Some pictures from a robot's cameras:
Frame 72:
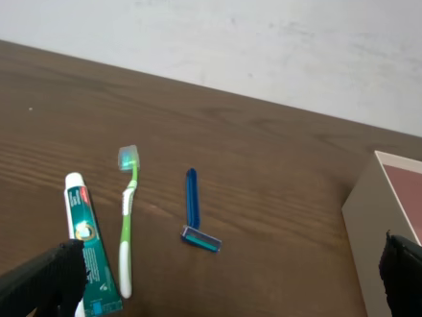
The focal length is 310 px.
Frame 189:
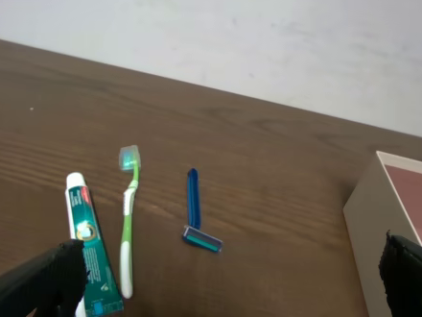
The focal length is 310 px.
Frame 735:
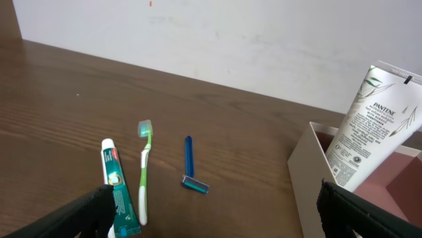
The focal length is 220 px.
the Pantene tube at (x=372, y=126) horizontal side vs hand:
right
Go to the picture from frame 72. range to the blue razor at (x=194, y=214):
32.5 cm
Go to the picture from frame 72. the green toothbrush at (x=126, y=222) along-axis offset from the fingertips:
16.1 cm
